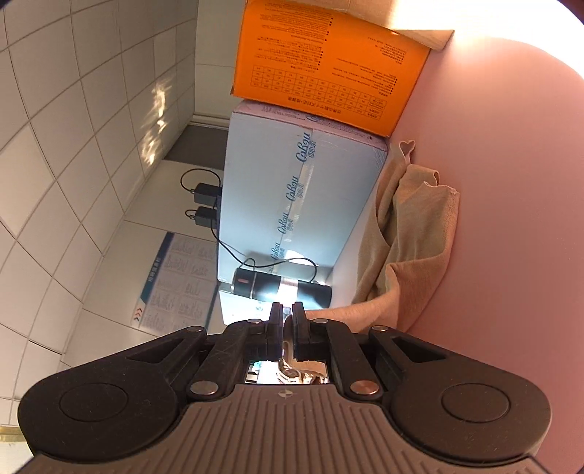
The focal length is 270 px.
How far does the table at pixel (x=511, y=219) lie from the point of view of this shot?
approx. 14.8 centimetres

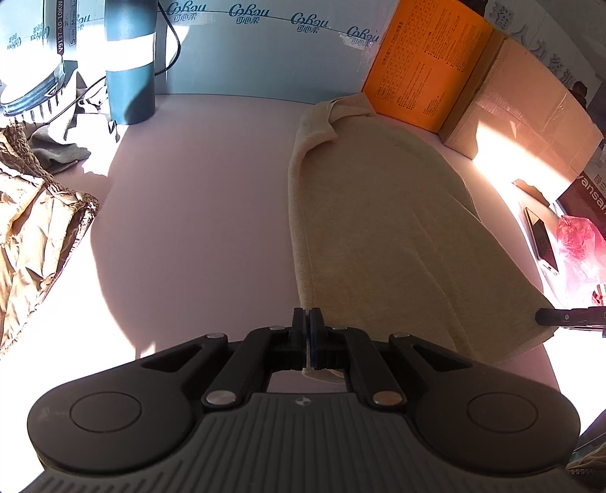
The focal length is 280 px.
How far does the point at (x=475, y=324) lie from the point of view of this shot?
approx. 22.6 centimetres

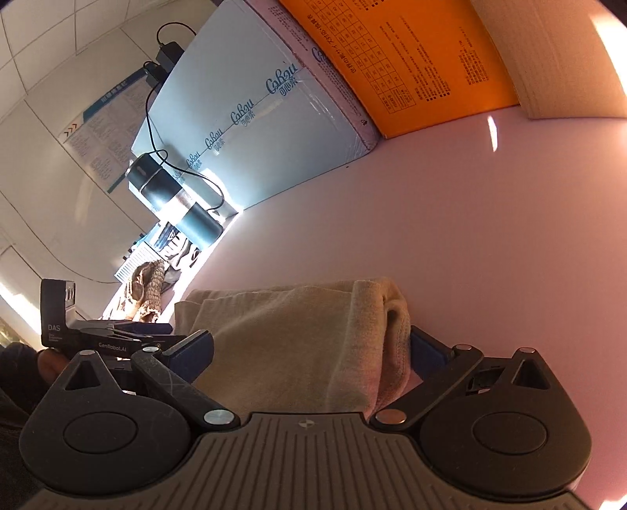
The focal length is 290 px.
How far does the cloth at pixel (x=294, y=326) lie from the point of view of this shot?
approx. 17.6 centimetres

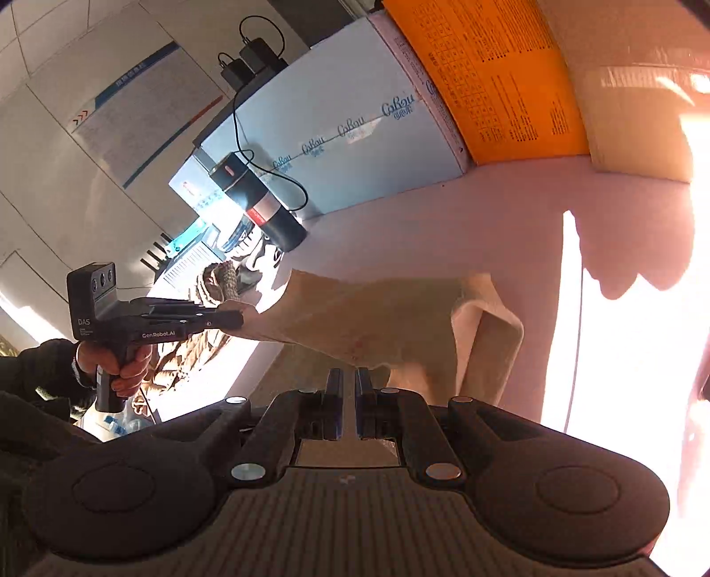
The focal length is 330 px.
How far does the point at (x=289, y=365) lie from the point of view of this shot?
approx. 40.3 centimetres

